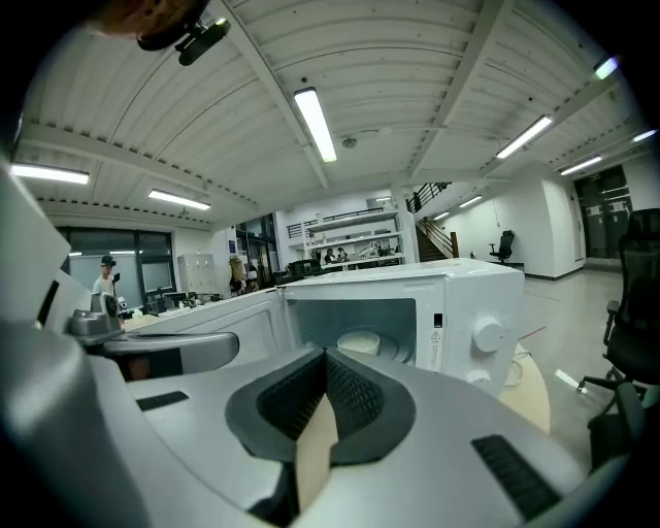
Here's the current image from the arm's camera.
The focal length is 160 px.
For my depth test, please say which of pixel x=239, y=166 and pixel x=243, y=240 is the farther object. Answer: pixel x=243, y=240
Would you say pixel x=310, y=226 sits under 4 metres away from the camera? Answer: yes
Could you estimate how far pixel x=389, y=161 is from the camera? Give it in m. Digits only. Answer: 2.62
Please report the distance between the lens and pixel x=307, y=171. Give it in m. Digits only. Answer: 2.75
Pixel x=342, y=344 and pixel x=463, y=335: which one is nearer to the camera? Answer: pixel x=463, y=335
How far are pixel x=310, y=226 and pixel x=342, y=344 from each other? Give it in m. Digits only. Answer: 2.96
